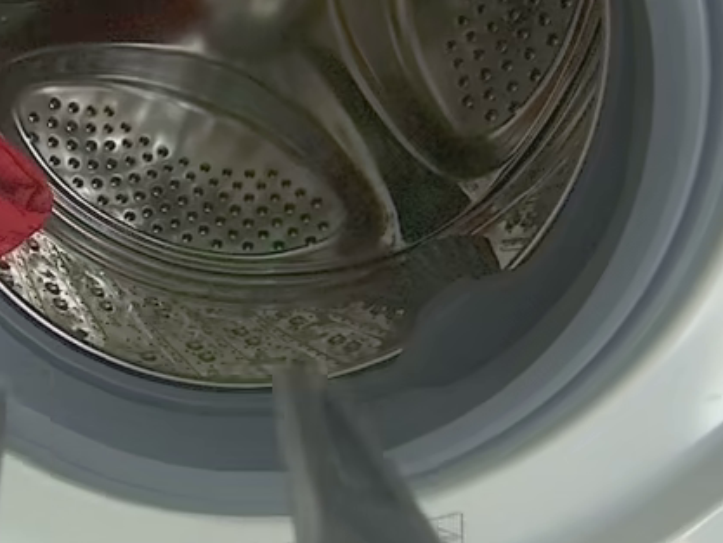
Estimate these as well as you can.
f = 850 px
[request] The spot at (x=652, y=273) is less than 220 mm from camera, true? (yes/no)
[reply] no
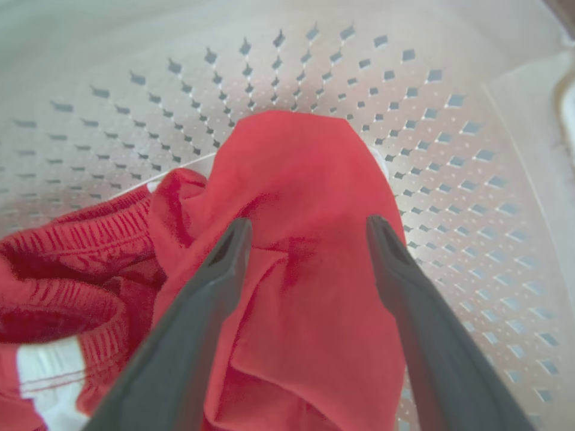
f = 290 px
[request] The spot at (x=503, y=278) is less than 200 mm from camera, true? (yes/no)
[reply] yes
